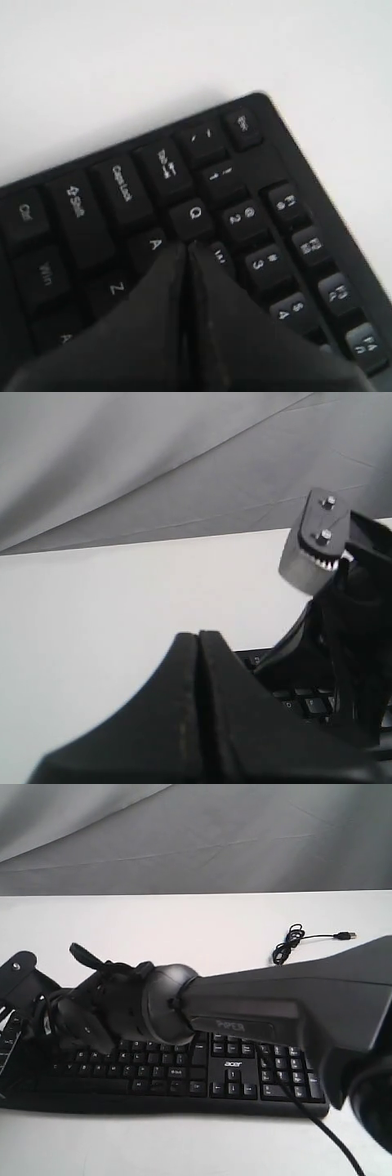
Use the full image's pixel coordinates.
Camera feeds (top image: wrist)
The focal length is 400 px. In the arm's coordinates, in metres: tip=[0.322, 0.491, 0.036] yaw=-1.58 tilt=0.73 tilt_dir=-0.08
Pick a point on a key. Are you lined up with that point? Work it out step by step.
Key: at (155, 243)
Where the gripper would land, going straight down: (175, 304)
Error right in the picture ≈ -0.009 m
Error up in the picture ≈ 0.020 m
Picture right, in the arm's axes = (cos(yaw), sin(yaw)) = (cos(-1.58), sin(-1.58)) = (-0.009, -1.000)
Picture up, in the arm's axes = (-sin(yaw), cos(yaw)) = (1.000, -0.009)
Move = error right × picture right + error up × picture up = -0.009 × (-0.009, -1.000) + 0.020 × (1.000, -0.009) = (0.020, 0.009) m
Goal = tip + move = (0.322, 0.491) + (0.020, 0.009) = (0.342, 0.500) m
Length of the move = √(0.020² + 0.009²) = 0.022 m
Lined up (within 0.02 m)? 0.022 ≥ 0.02, so no
